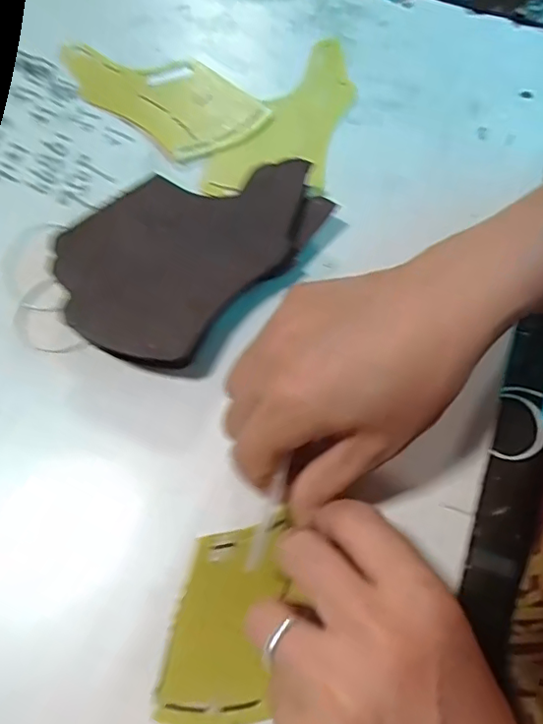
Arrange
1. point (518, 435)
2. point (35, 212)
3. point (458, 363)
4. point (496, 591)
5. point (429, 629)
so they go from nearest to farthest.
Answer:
point (429, 629) < point (458, 363) < point (496, 591) < point (518, 435) < point (35, 212)

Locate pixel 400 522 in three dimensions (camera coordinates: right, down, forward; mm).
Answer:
(65, 81, 277)

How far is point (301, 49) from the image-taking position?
0.40 m

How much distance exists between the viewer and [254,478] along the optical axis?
0.789 feet

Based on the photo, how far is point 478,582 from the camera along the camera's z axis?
27.3 centimetres

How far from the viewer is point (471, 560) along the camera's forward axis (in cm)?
27.7

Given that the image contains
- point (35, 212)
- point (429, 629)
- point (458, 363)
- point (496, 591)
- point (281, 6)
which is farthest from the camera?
point (281, 6)

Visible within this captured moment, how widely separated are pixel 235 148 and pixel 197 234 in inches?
3.30

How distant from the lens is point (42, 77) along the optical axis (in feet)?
1.28

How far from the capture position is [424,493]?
0.28 meters

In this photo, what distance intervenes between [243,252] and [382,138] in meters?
0.14

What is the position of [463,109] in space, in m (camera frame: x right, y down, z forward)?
(0.133, -0.174, 0.380)

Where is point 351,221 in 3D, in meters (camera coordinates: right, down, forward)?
(0.050, -0.088, 0.346)

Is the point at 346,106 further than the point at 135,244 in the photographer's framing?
Yes

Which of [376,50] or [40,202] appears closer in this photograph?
[40,202]

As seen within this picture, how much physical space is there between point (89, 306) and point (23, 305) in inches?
1.90

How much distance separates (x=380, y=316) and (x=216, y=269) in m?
0.12

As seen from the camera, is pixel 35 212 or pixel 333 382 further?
pixel 35 212

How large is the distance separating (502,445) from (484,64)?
0.918ft

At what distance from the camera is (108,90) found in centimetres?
37.9

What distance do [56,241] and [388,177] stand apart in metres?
0.21

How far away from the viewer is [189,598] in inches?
9.53

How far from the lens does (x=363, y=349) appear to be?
0.21m
